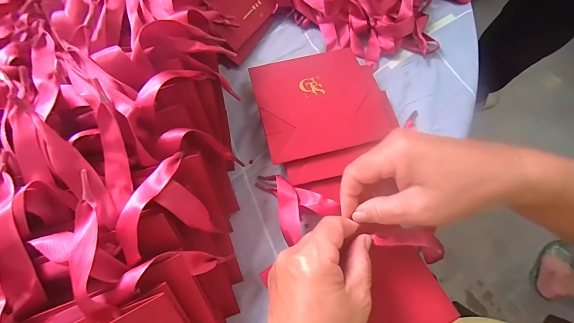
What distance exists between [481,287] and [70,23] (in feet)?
4.634

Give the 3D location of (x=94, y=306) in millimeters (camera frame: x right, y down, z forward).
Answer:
(-122, 92, 170)

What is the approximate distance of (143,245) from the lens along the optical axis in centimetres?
18.4

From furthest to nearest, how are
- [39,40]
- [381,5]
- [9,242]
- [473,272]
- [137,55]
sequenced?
1. [473,272]
2. [381,5]
3. [39,40]
4. [137,55]
5. [9,242]

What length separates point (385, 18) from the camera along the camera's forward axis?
1.255ft

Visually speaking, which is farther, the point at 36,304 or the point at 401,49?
the point at 401,49

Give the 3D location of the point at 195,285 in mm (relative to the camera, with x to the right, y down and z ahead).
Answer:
(-70, 94, 206)

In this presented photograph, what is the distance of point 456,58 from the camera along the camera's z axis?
391mm

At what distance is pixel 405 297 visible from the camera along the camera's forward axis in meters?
0.256

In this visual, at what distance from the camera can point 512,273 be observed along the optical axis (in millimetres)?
1051

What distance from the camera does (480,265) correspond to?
1.072m

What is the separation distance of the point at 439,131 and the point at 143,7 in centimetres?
35.4

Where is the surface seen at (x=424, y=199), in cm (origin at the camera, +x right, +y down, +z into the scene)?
(9.6, 2.6, 18.7)

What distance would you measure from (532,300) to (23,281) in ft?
4.931

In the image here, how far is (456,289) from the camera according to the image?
3.596ft

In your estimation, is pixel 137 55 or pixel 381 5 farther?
pixel 381 5

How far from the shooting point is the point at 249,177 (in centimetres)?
30.8

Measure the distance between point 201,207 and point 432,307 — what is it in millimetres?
232

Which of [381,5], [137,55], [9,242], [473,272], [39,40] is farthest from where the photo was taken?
[473,272]

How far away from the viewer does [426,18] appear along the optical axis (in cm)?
40.3

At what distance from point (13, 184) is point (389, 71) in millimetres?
408

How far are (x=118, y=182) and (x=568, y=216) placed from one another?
346 mm
